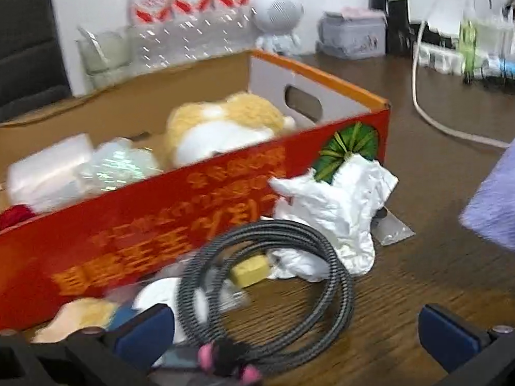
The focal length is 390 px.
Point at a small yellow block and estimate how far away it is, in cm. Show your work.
Pixel: (250, 272)
Endpoints: (232, 280), (269, 263)
Span in pixels = √((269 − 232)² + (280 − 263)²) = 41 px
Actual span ≈ 2.4 cm
Distance = focal length × actual span / span in pixels = 390 × 2.4 / 41 = 22.8 cm
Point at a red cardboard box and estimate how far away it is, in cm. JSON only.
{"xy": [155, 222], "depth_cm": 20.4}
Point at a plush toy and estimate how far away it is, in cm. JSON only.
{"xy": [222, 124], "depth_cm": 27.8}
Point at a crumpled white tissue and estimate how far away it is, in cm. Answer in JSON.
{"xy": [341, 202], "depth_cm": 20.3}
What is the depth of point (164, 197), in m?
0.20
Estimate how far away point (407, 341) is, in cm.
18.9
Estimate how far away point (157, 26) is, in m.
0.50
